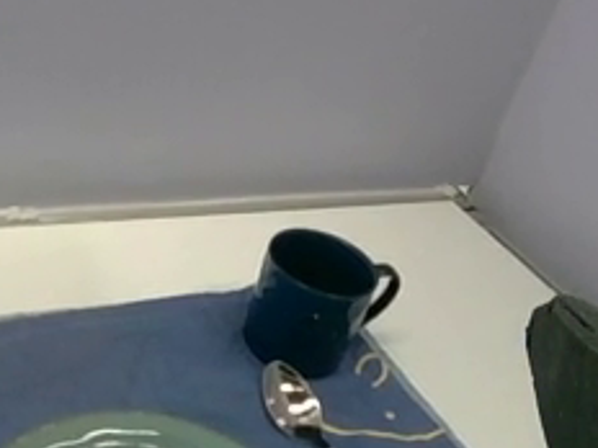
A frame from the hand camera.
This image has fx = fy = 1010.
Does the dark blue mug measure more than 20 centimetres in width?
(A) Yes
(B) No

B

Camera directions only: what left/right, up/down and forward/back move takes the dark blue mug located at (323, 289) to the spoon located at (289, 397)?
(A) left 2.6 centimetres, up 7.0 centimetres, back 8.4 centimetres
(B) left 2.6 centimetres, down 7.0 centimetres, back 8.4 centimetres
(C) right 2.6 centimetres, up 7.0 centimetres, back 8.4 centimetres
(D) right 2.6 centimetres, down 7.0 centimetres, back 8.4 centimetres

B

